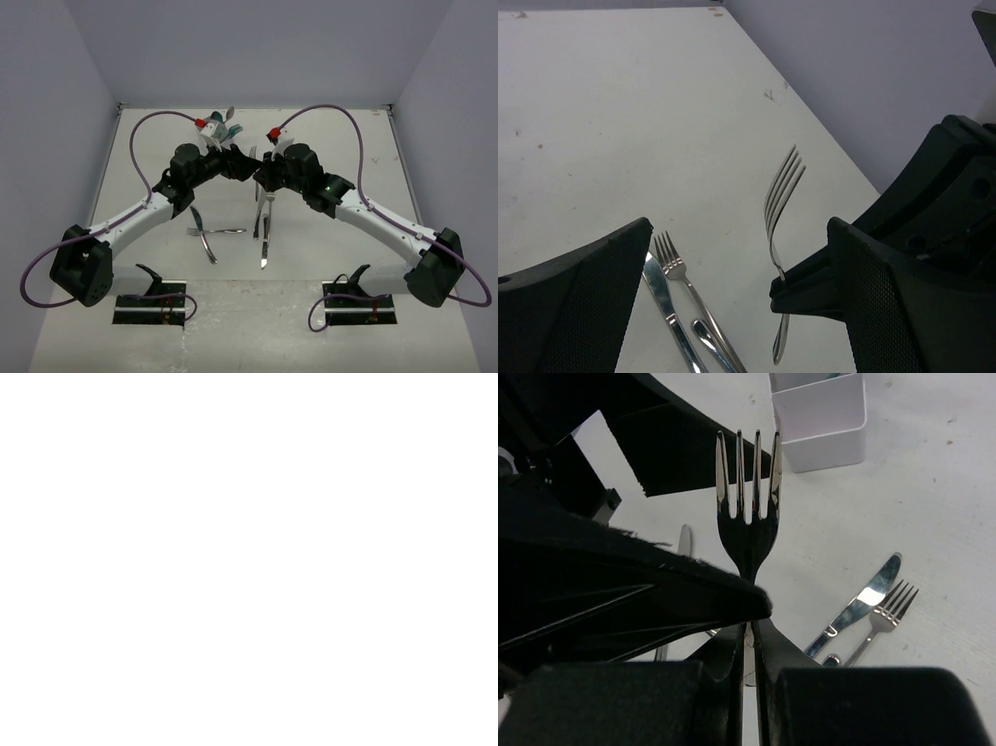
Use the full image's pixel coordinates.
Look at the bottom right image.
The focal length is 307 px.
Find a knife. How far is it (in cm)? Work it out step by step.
Position in the image: (857, 604)
Edge pixels: (850, 602), (865, 616)
Apparent span = √((865 - 850)² + (616 - 602)²) = 21 px
Physical span ≈ 2.1 cm
Depth = focal length · physical span / apparent span = 307 · 2.1 / 21 = 30.7 cm
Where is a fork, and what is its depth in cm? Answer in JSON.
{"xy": [885, 609], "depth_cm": 32.5}
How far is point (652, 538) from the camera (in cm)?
45.3
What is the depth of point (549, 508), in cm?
7.9
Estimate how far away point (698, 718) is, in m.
0.036
